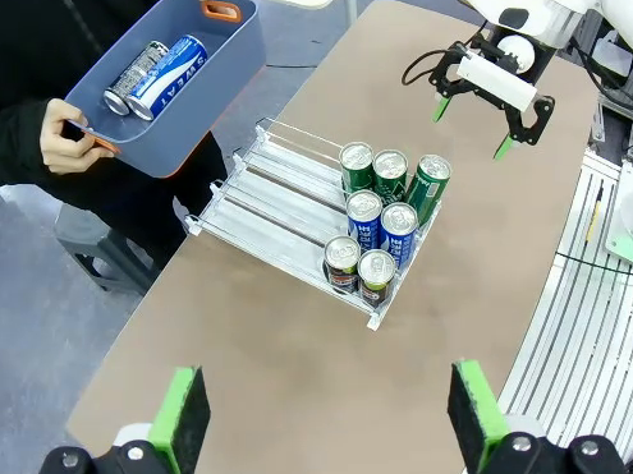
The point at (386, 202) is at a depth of 73.2 cm.
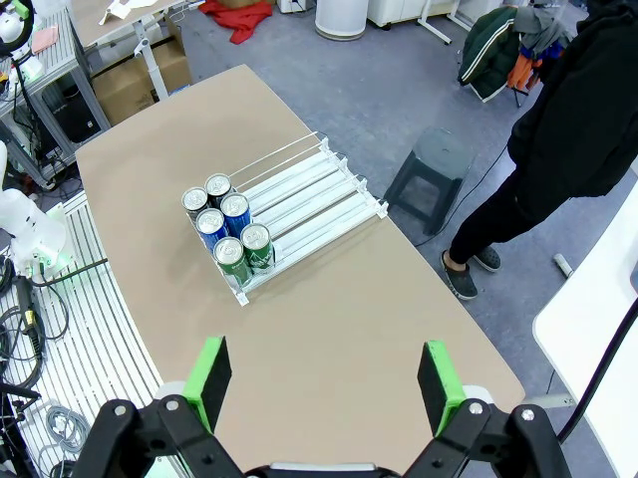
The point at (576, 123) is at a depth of 63.3 cm.
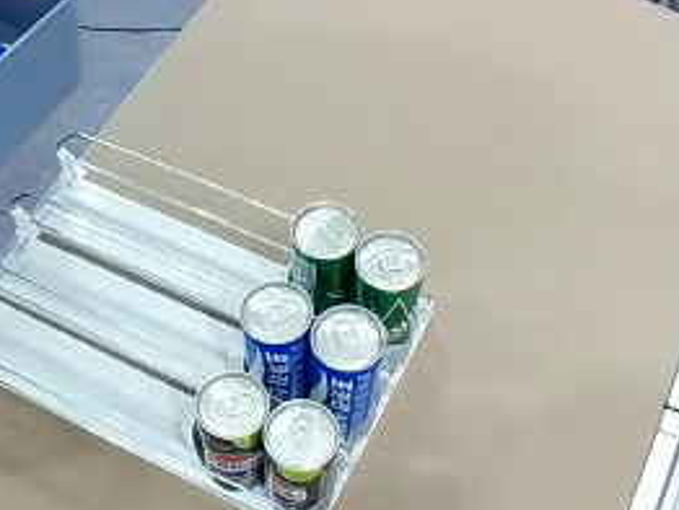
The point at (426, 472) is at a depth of 73.5 cm.
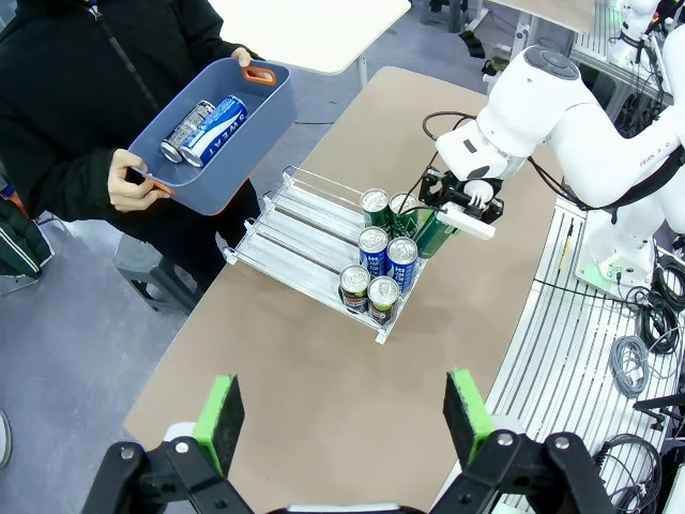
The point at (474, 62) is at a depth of 244.6 cm.
